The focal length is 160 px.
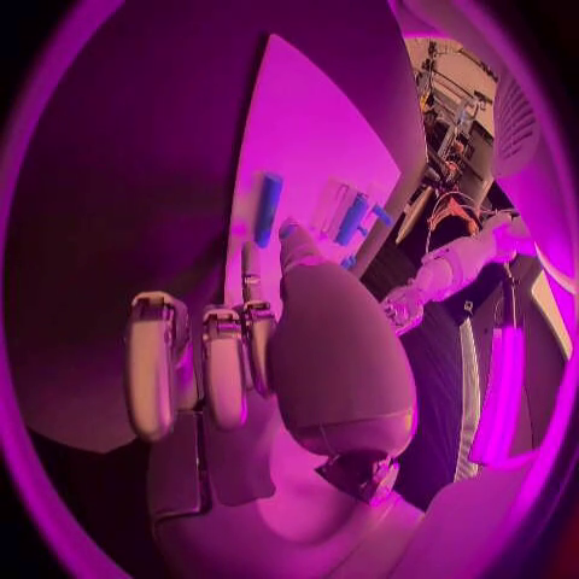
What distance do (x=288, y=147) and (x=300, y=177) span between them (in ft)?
0.10

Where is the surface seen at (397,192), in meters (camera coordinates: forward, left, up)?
(0.363, -0.309, 0.213)

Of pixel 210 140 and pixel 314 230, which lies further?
pixel 314 230

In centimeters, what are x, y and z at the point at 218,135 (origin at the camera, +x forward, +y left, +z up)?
(7.6, 4.0, 7.3)

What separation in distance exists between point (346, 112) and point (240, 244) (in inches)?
5.66

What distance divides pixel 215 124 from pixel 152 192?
4.8 cm

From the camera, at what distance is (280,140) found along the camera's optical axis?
0.329 feet

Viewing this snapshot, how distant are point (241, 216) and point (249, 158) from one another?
37mm

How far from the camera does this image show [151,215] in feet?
0.25

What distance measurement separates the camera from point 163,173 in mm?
67

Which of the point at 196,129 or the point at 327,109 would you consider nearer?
the point at 196,129

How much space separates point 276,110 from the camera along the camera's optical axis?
8.4cm

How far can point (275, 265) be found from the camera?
0.20 metres

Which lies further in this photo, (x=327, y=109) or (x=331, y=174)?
(x=331, y=174)

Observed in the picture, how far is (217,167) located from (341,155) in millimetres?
129

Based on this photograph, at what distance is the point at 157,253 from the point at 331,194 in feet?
0.57

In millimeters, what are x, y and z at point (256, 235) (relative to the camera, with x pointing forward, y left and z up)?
(134, 25, 35)

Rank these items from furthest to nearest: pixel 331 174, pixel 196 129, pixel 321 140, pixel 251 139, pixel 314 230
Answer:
pixel 314 230
pixel 331 174
pixel 321 140
pixel 251 139
pixel 196 129

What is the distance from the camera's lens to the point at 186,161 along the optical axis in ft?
0.24

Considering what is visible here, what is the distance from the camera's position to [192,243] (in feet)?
0.36

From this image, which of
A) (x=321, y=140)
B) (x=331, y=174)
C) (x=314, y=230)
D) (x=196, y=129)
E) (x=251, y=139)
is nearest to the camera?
(x=196, y=129)

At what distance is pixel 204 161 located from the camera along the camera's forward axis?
0.08 meters

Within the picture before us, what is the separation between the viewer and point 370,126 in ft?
0.47
